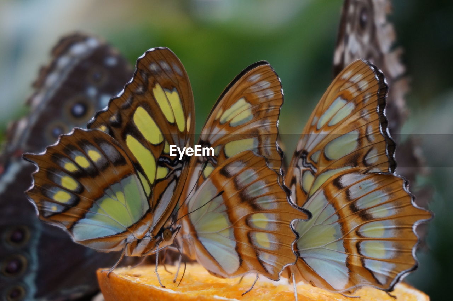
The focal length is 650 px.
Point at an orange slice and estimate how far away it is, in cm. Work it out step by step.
Location: (222, 287)
Edge pixels: (99, 282), (428, 298)
Size in the image = sqrt((428 - 99)^2 + (298 - 282)^2) = 329 px
Physical size: about 7.3 cm
Depth = focal length * physical size / size in the image = 650 * 7.3 / 329 = 14.4 cm
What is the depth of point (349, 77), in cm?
14.7
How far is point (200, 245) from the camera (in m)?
0.15
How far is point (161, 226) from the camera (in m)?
0.15
